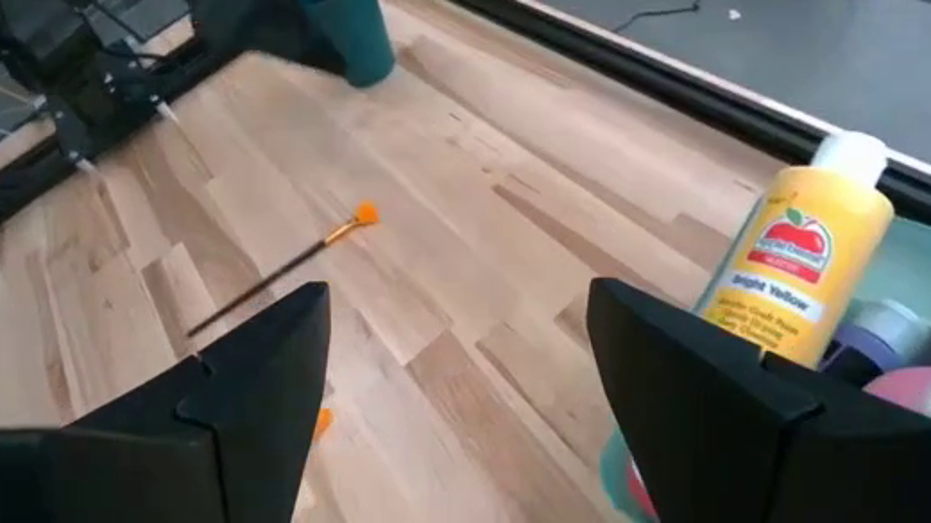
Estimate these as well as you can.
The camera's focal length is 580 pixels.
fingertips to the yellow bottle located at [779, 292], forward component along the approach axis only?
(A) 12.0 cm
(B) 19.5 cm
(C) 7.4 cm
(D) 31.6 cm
A
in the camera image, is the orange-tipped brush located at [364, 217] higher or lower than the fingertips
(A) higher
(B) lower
A
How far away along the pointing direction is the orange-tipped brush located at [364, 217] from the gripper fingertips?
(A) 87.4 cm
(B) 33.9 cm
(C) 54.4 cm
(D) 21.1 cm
B
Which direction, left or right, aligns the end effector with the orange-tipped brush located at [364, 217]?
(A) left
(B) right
A
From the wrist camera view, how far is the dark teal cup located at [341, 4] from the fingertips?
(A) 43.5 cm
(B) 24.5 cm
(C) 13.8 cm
A
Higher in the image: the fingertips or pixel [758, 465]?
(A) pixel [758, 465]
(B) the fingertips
B
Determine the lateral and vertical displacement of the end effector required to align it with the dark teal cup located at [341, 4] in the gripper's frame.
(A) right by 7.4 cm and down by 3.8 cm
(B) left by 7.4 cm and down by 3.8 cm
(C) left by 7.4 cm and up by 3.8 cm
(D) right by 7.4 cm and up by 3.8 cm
C
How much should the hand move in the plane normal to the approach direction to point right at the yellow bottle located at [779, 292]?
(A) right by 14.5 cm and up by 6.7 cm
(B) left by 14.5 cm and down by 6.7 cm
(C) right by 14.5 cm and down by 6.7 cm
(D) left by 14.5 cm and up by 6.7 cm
C
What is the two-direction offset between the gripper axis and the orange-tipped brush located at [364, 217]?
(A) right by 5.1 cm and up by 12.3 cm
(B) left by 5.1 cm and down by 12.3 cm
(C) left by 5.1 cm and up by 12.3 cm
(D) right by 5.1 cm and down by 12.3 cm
B
